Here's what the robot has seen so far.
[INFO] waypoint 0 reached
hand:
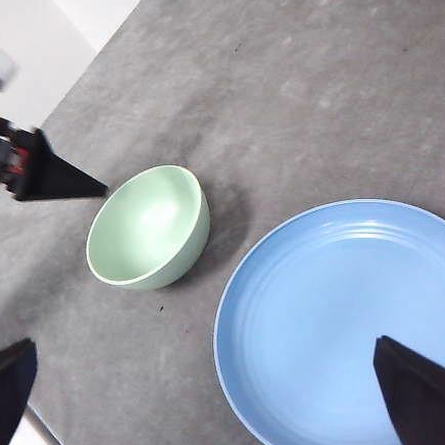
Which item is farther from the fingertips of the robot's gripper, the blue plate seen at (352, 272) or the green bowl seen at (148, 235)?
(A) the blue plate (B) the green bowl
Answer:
(B) the green bowl
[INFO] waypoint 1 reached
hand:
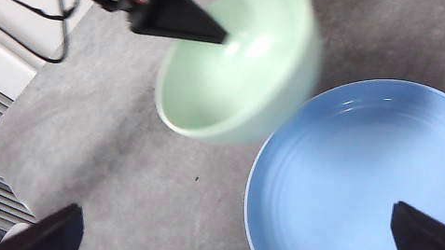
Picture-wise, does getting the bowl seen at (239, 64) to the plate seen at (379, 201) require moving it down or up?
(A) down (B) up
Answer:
(A) down
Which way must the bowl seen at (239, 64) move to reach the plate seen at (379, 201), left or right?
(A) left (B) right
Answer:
(B) right
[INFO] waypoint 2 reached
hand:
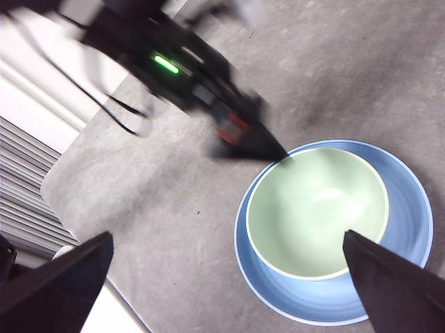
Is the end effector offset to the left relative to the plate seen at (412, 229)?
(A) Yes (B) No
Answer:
(A) Yes
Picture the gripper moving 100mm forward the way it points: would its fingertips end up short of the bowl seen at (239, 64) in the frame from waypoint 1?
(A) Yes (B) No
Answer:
(A) Yes
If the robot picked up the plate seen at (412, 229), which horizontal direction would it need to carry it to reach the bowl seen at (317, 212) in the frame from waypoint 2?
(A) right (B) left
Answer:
(B) left
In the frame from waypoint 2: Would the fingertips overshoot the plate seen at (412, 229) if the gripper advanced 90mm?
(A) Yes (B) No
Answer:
(B) No
